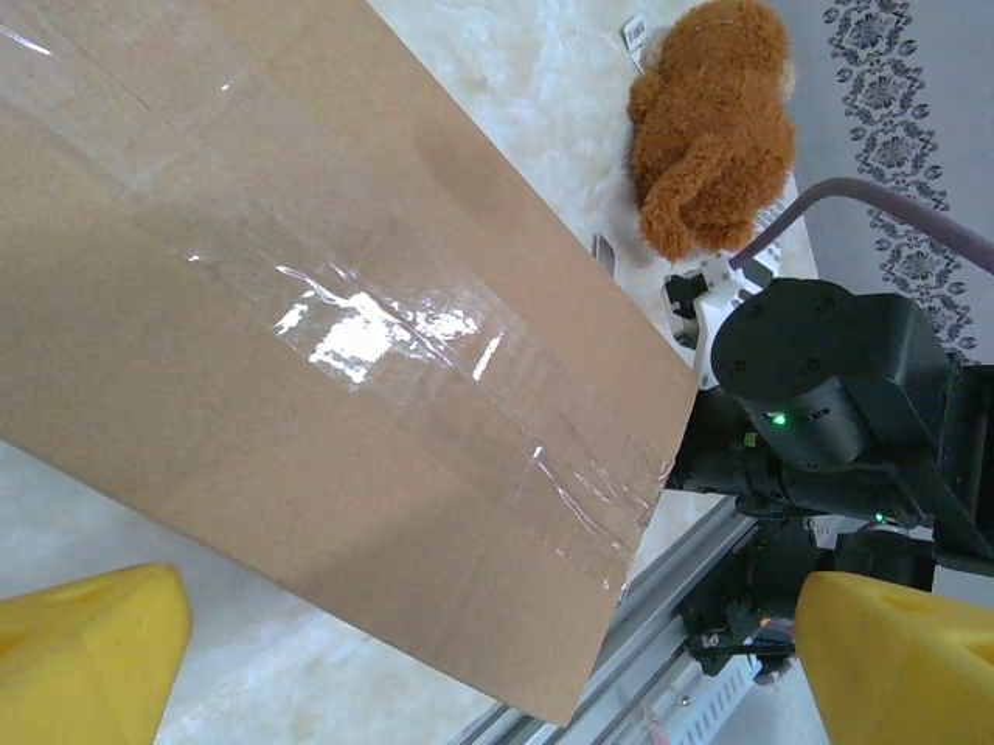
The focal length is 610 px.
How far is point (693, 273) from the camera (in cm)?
35.0
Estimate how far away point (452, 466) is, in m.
0.164
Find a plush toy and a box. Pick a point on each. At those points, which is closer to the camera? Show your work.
Plush toy: at (712, 148), depth: about 40.6 cm
Box: at (305, 329), depth: about 14.2 cm
Compare the depths: 14.2 < 40.6
Closer to the camera: box
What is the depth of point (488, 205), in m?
0.177
